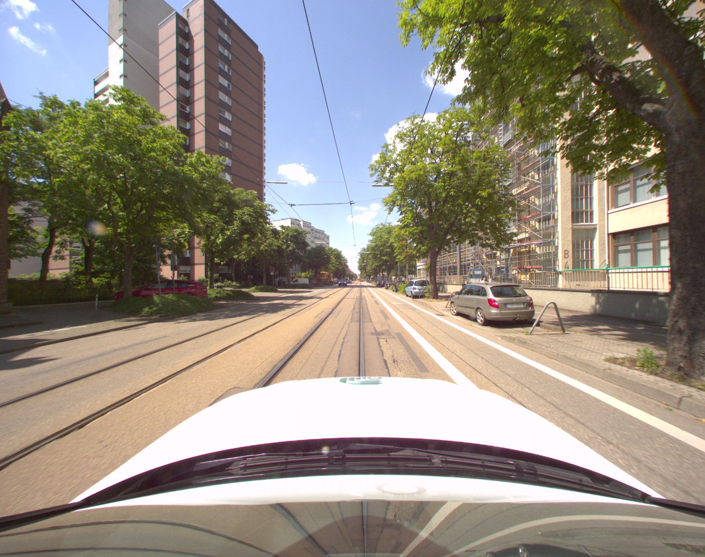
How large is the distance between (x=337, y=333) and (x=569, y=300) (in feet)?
34.1

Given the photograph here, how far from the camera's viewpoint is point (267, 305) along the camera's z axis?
16.7 meters

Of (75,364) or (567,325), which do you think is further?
(567,325)

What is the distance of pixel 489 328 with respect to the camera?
8730 millimetres

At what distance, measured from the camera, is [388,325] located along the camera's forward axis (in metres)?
8.85

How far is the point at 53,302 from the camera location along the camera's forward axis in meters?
14.9

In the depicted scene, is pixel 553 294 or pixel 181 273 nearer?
pixel 553 294

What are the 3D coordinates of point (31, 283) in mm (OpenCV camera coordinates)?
(-22533, 467, 18225)

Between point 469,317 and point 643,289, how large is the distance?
14.7 meters

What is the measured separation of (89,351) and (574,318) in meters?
14.0

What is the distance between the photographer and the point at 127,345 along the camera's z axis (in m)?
6.36

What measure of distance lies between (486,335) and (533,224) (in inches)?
760

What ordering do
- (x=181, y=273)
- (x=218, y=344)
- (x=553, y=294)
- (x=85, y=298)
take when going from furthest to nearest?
(x=181, y=273), (x=85, y=298), (x=553, y=294), (x=218, y=344)

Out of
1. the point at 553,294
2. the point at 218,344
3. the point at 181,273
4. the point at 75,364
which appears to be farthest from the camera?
the point at 181,273

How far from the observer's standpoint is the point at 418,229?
1852cm

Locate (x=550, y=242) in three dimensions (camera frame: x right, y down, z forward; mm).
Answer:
(15098, -2645, 20637)

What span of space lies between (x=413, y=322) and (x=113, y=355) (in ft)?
26.9

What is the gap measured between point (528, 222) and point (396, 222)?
12791 mm

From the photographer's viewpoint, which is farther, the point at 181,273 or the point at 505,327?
the point at 181,273

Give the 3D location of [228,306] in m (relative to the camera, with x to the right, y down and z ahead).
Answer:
(-8.15, 1.84, 16.62)

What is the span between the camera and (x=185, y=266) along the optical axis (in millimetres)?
45453

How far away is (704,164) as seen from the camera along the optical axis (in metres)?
3.71

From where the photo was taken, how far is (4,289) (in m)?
11.1
